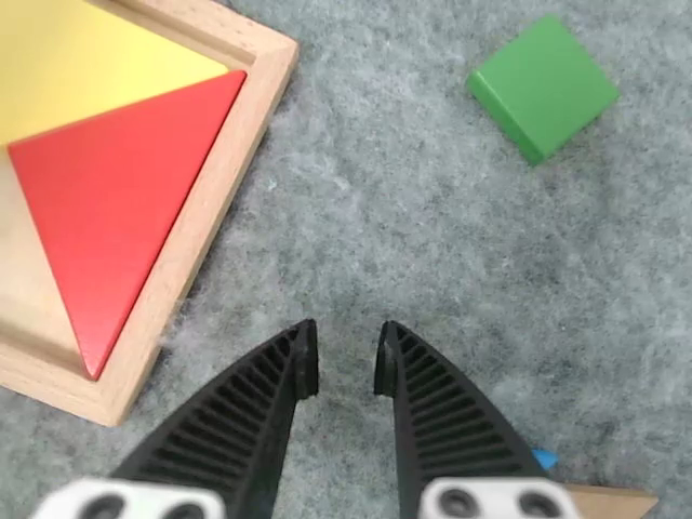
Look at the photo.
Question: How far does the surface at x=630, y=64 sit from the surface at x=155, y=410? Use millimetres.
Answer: 191 mm.

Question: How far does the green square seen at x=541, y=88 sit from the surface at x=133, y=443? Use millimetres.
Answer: 163 mm.

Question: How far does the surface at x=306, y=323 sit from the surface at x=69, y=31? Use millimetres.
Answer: 107 mm.

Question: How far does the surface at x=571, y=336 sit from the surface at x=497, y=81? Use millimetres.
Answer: 84 mm.

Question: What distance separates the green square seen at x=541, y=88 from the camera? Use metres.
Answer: 0.155 m.

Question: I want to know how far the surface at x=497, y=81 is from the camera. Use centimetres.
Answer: 15.3 cm.

